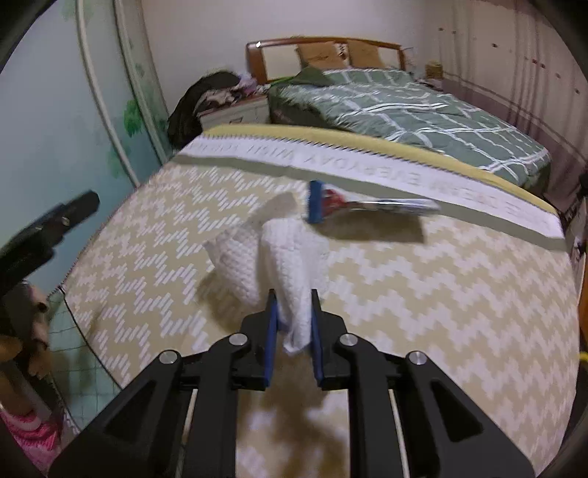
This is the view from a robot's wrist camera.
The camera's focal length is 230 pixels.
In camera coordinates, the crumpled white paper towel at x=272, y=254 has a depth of 10.6 centimeters.
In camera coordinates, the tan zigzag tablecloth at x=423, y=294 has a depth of 15.1 centimeters.
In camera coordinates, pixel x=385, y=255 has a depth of 17.9 centimeters.
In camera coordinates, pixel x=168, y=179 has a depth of 30.6 centimeters.
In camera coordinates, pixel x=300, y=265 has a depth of 10.2 centimeters.
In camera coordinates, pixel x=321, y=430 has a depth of 9.9 centimeters.
